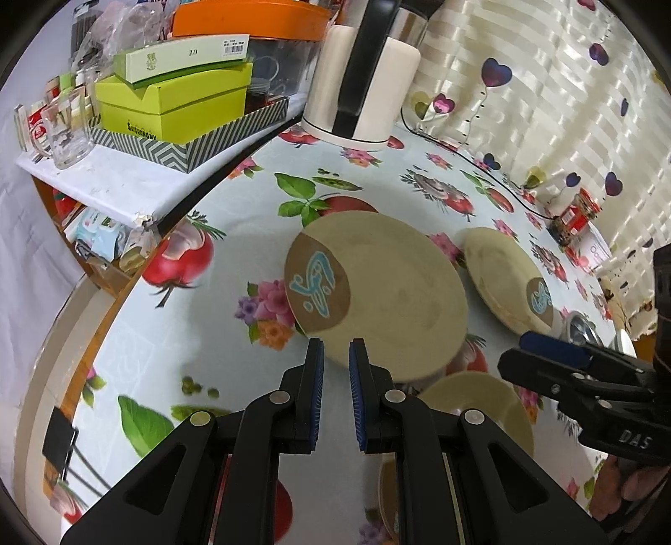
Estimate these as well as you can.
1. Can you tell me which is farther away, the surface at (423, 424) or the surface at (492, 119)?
surface at (492, 119)
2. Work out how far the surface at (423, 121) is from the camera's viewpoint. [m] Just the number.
0.455
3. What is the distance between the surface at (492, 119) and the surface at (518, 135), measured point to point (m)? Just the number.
0.072
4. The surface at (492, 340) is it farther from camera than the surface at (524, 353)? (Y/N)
Y
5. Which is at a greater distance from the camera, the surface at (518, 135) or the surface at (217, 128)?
surface at (518, 135)
